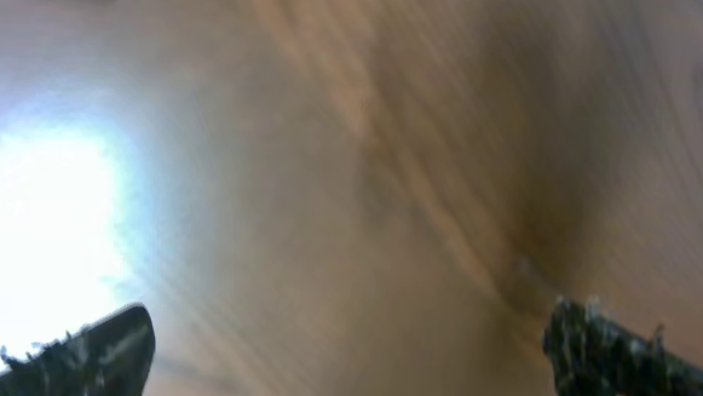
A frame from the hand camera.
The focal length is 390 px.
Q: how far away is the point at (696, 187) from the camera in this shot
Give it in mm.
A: 355 mm
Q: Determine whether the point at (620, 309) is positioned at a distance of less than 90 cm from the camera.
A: Yes
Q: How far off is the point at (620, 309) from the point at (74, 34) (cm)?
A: 47.3 cm
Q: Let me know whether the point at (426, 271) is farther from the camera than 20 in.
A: No
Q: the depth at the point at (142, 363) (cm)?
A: 8.8 cm
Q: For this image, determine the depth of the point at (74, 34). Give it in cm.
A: 22.3 cm
